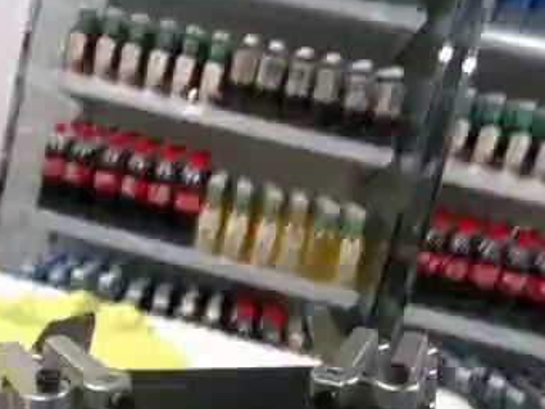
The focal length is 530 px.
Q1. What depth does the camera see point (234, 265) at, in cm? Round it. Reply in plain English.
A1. Along the camera's viewing axis, point (234, 265) is 132cm out.

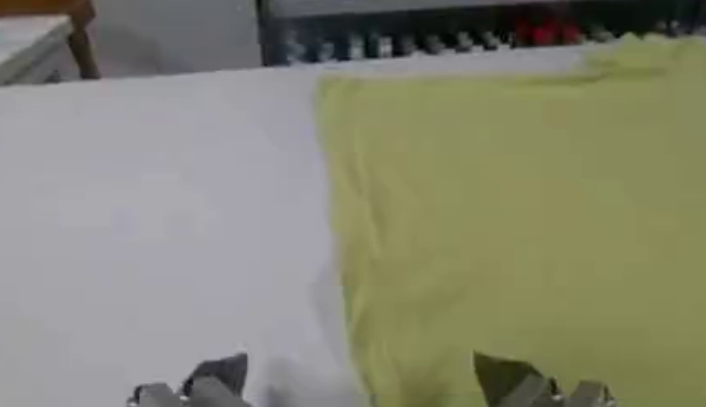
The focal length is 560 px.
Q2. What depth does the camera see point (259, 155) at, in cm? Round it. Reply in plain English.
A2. Along the camera's viewing axis, point (259, 155) is 43cm out.

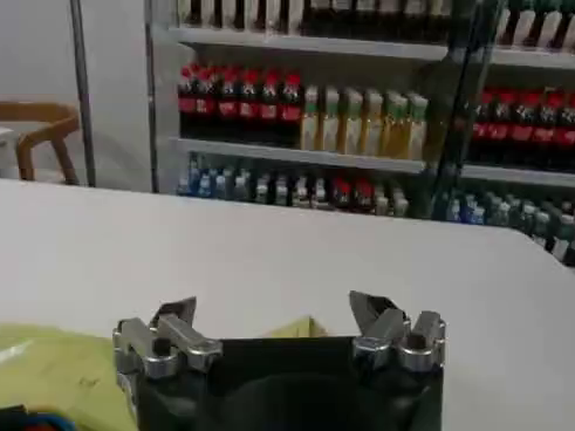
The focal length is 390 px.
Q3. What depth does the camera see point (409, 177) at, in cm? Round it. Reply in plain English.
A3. Along the camera's viewing axis, point (409, 177) is 150cm out.

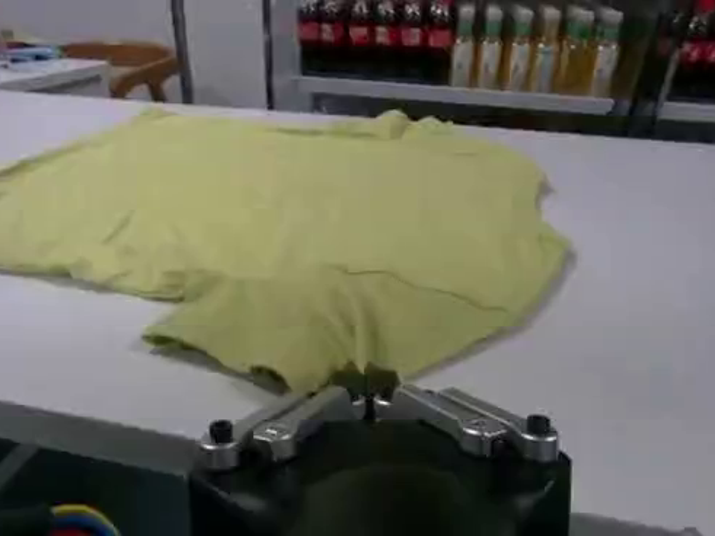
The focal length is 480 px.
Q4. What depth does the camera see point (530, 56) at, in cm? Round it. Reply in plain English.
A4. Along the camera's viewing axis, point (530, 56) is 127cm out.

